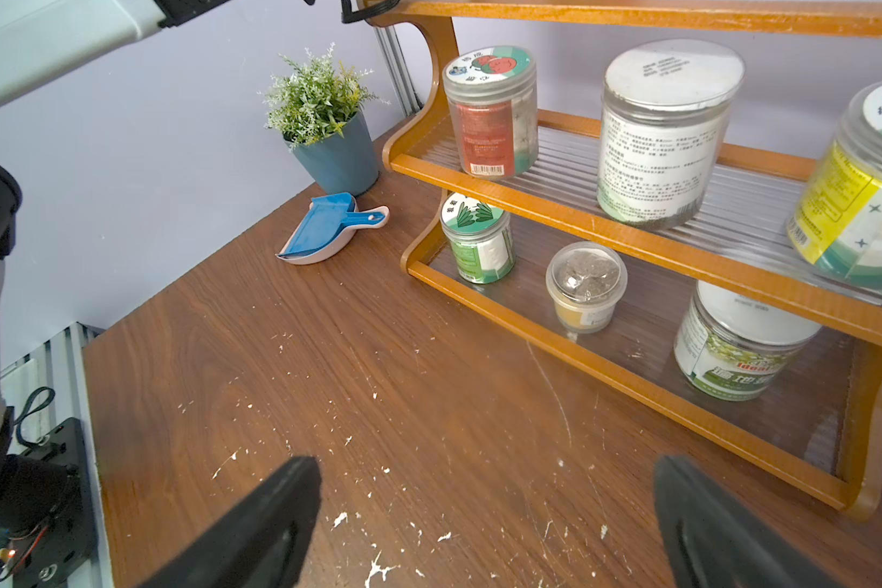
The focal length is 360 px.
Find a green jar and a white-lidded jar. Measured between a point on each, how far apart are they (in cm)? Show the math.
Green jar: pixel (477, 239), depth: about 41.7 cm
White-lidded jar: pixel (660, 130), depth: about 23.1 cm
Offset across the image: about 12.1 cm
Depth offset = 41.7 - 23.1 = 18.6 cm
Straight-line distance = sqrt(offset across the image^2 + depth offset^2) = sqrt(12.1^2 + 18.6^2) = 22.2 cm
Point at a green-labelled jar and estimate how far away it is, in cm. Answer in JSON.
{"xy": [743, 343], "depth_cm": 27.0}
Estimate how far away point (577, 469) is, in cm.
33.9
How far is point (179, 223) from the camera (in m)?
0.648
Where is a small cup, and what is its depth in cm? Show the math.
Location: (584, 286)
Opposite edges: (552, 300), (626, 270)
Size in pixels = sqrt((626 - 552)^2 + (300 - 270)^2) = 80 px
Physical size: about 8.0 cm
Distance from the camera = focal length * physical size / size in pixels = 360 * 8.0 / 80 = 36.0 cm
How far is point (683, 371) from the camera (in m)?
0.350
